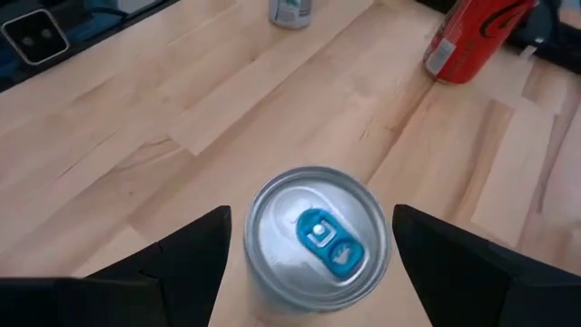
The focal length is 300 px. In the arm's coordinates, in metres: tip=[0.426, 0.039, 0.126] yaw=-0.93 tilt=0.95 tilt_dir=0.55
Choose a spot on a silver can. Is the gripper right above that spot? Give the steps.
Silver can: at (318, 232)
Spot straight below the gripper: (316, 215)
Error right in the picture ≈ 0.000 m
Error up in the picture ≈ -0.008 m
Picture right, in the arm's axes = (cos(yaw), sin(yaw)) = (cos(-0.93), sin(-0.93)) = (0.598, -0.802)
Picture up, in the arm's axes = (-sin(yaw), cos(yaw)) = (0.802, 0.598)
Move = error right × picture right + error up × picture up = 0.000 × (0.598, -0.802) + (-0.008) × (0.802, 0.598) = (-0.006, -0.005) m
Goal = tip + move = (0.426, 0.039) + (-0.006, -0.005) = (0.420, 0.034) m
Distance to move = √((-0.006)² + (-0.005)²) = 0.008 m
Lined up (within 0.02 m)? 0.008 < 0.02, so yes
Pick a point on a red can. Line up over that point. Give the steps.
Red can: at (481, 21)
Spot straight below the gripper: (316, 215)
Error right in the picture ≈ 0.186 m
Error up in the picture ≈ 0.232 m
Picture right, in the arm's axes = (cos(yaw), sin(yaw)) = (cos(-0.93), sin(-0.93)) = (0.598, -0.802)
Picture up, in the arm's axes = (-sin(yaw), cos(yaw)) = (0.802, 0.598)
Move = error right × picture right + error up × picture up = 0.186 × (0.598, -0.802) + 0.232 × (0.802, 0.598) = (0.297, -0.010) m
Goal = tip + move = (0.426, 0.039) + (0.297, -0.010) = (0.723, 0.029) m
Distance to move = √(0.297² + (-0.010)²) = 0.297 m
Lined up before moving (within 0.02 m)? 0.297 ≥ 0.02, so no
